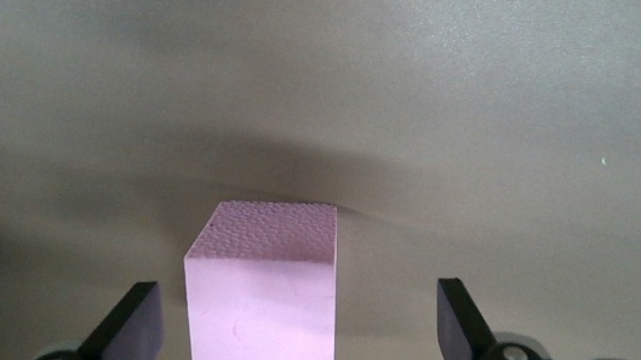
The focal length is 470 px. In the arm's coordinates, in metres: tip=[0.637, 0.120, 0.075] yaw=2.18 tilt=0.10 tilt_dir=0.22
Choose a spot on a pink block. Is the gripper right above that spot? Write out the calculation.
Pink block: pixel (262, 258)
Where the gripper would land: (306, 245)
Error right in the image ≈ -0.017 m
Error up in the image ≈ -0.002 m
Image right, in the arm's axes = (cos(yaw), sin(yaw)) = (cos(2.18), sin(2.18)) = (-0.572, 0.820)
Image up, in the arm's axes = (-sin(yaw), cos(yaw)) = (-0.820, -0.572)
Move = error right · image right + error up · image up = -0.017 · (-0.572, 0.820) + (-0.002) · (-0.820, -0.572) = (0.011, -0.013) m
New position = tip + move = (0.637, 0.120) + (0.011, -0.013) = (0.648, 0.107) m
Length of the move = √(0.011² + (-0.013)²) = 0.017 m
Lined up (within 0.02 m)? 0.017 < 0.02, so yes
